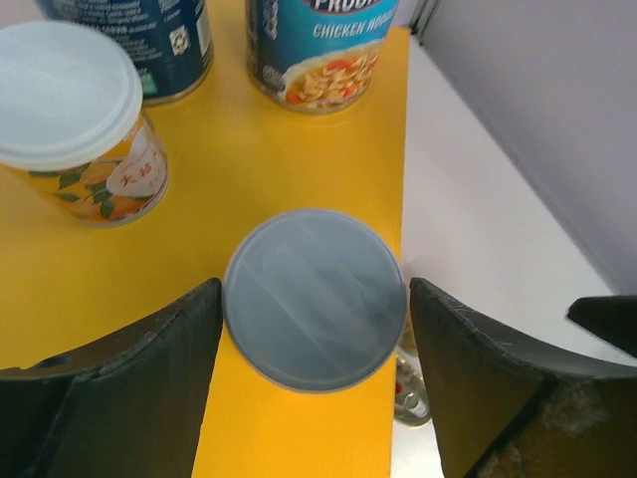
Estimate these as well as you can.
Which answer, left or right, is the mistaken side of the gripper where the pale lid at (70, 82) sits in the camera view?
Right.
If the pale lid were shoved to the right across the picture, would it head toward the middle or the edge?
The middle.
